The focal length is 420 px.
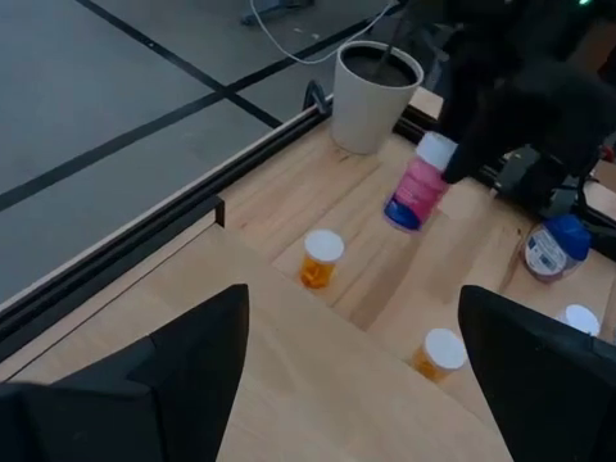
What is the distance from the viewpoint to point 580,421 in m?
0.06

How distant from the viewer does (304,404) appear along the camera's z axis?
0.28m

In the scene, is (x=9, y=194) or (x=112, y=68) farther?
(x=112, y=68)

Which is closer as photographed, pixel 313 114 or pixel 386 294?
pixel 386 294

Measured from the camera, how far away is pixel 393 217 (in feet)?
1.09

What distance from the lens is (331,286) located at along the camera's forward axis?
52.5cm

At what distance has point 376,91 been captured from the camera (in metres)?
0.60

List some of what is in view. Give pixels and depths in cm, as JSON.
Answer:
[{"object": "orange bottle", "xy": [320, 261], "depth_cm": 46.9}, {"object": "white plant pot", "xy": [376, 95], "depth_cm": 60.2}]

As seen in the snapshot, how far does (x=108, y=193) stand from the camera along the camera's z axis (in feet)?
5.30

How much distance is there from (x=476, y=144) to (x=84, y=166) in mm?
1738

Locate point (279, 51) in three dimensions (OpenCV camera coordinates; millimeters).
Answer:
(-175, -1101, 2565)

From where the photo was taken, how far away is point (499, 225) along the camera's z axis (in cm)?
65.1

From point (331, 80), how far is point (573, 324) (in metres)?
2.24

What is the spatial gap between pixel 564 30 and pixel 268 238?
39.4 centimetres

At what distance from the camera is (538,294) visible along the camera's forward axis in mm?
572

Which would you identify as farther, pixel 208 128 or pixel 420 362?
pixel 208 128

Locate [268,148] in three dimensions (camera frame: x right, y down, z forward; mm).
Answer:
(-61, -130, 655)

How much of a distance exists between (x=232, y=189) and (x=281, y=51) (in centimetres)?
222.7
